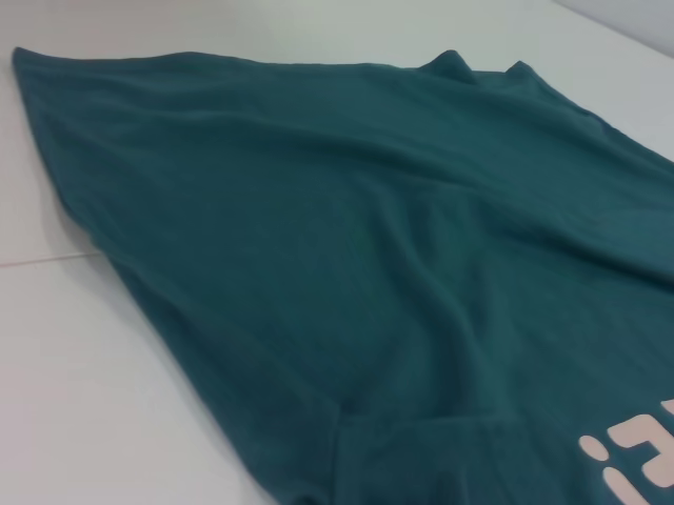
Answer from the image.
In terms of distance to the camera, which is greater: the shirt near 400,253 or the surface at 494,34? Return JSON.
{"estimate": "surface at 494,34"}
